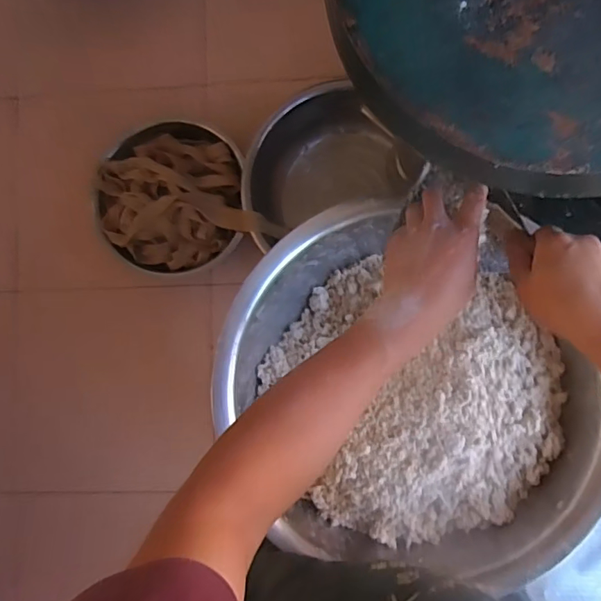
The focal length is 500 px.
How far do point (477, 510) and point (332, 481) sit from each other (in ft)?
0.60

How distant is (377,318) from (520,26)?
0.23 meters

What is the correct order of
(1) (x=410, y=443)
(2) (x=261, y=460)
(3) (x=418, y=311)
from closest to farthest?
1. (2) (x=261, y=460)
2. (3) (x=418, y=311)
3. (1) (x=410, y=443)

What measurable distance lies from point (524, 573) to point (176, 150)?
120.3 centimetres

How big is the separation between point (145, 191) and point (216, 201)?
19.0 cm

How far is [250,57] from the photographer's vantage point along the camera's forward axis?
1510 mm

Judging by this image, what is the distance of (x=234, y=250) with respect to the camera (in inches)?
53.11

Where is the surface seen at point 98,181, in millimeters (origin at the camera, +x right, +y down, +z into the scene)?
(-550, -324, 1357)

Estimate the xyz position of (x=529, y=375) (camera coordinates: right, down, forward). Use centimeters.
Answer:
(28.0, 9.1, 61.0)

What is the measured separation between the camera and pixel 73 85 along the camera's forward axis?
1.61 m

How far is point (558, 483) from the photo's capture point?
0.60m

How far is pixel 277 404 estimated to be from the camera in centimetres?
39.5

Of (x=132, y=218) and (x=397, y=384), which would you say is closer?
(x=397, y=384)

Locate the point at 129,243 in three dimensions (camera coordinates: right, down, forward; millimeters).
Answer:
(-456, -151, 1330)

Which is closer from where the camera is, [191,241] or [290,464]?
[290,464]

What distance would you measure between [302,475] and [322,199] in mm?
1129

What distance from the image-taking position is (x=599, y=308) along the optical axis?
37.7cm

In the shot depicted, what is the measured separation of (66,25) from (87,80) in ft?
0.53

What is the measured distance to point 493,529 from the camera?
61.4 cm

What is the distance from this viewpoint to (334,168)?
4.678 ft

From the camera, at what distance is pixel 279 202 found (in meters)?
1.36

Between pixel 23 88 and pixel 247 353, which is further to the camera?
pixel 23 88

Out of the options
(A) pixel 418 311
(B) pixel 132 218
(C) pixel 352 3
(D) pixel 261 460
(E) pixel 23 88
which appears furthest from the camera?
(E) pixel 23 88
